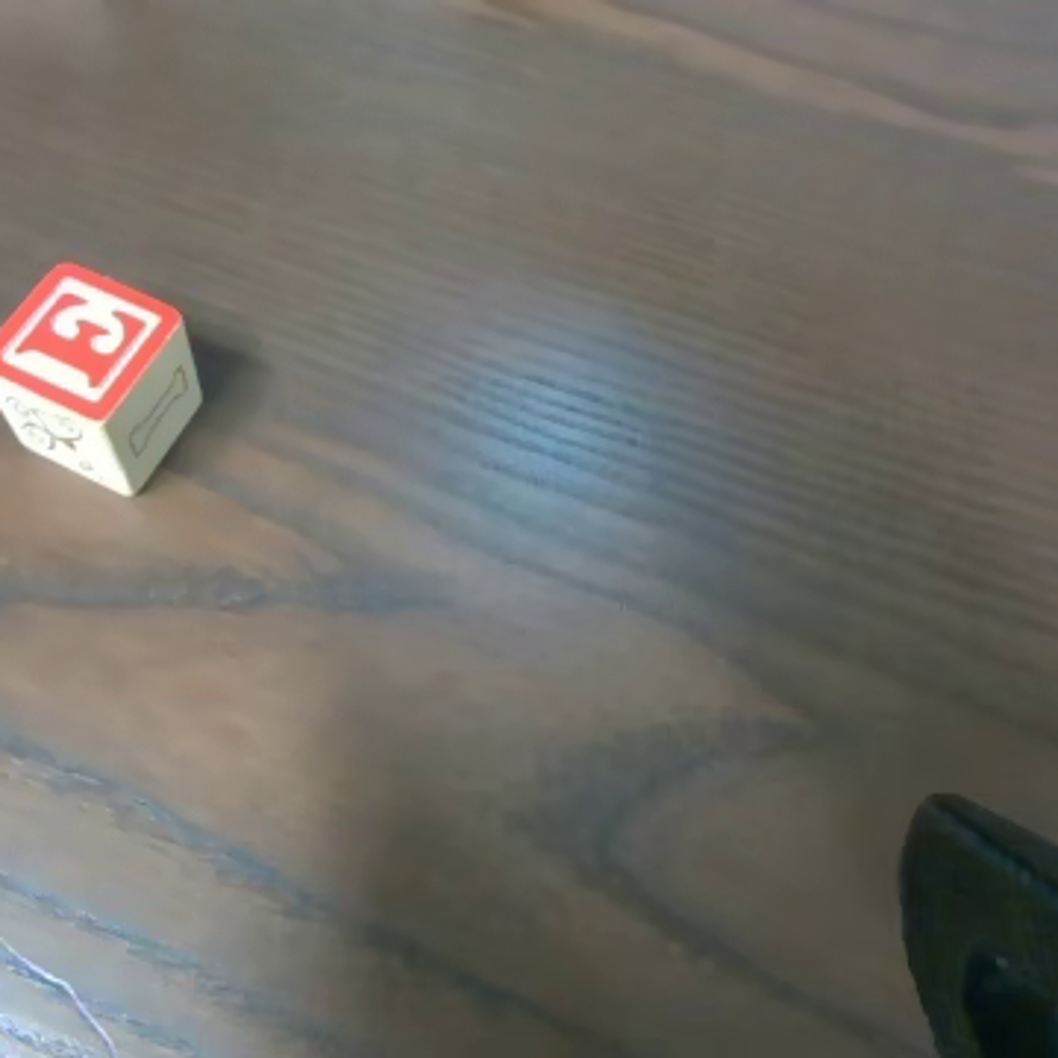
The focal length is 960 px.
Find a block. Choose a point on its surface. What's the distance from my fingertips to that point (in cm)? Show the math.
Where the fingertips would meet: pixel (421, 874), depth ≈ 9.5 cm
Block: pixel (89, 371), depth ≈ 18.2 cm
Ahead = object depth - fingertip depth = 18.2 - 9.5 = 8.7 cm
Right of the fingertips ≈ -6.4 cm
Down from the fingertips ≈ -6.4 cm
Straight-line distance = √(ahead² + right² + down²) = √(8.7² + (-6.4)² + (-6.4)²) = 12.6 cm
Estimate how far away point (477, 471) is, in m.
0.212
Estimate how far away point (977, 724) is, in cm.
19.3
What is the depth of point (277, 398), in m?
0.217
